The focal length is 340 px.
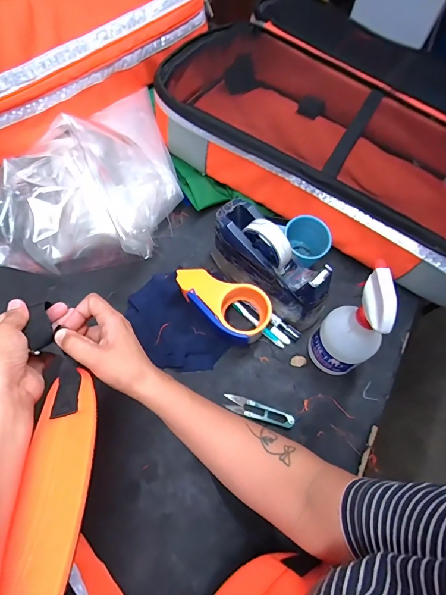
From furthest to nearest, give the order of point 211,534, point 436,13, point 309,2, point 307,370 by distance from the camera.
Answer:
point 436,13, point 309,2, point 307,370, point 211,534

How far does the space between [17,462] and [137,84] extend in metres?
0.704

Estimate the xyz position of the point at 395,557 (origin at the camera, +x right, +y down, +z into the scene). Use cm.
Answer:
(11.6, 17.5, 22.4)

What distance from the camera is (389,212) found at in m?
0.545

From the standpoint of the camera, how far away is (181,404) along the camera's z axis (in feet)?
1.137

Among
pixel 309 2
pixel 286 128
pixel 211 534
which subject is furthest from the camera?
pixel 309 2

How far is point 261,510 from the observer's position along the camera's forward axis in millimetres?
340

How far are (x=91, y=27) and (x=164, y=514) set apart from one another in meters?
0.768

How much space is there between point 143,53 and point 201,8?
181mm

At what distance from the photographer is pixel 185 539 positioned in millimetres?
413

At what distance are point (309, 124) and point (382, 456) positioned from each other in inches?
45.15

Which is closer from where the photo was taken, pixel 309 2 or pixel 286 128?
pixel 286 128

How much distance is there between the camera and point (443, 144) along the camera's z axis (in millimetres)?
663

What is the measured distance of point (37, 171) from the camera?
618mm

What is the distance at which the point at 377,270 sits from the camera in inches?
15.17

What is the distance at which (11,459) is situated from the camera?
0.246m

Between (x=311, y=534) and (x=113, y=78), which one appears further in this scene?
(x=113, y=78)

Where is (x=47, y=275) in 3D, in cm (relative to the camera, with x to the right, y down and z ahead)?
(-29.5, -3.7, 57.2)

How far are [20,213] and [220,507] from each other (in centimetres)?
55.7

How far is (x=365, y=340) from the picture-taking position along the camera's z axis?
1.395ft

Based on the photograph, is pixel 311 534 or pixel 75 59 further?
pixel 75 59

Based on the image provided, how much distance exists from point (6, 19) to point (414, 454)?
1592 mm

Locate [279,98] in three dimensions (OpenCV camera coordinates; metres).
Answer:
(0.116, -0.405, 0.694)
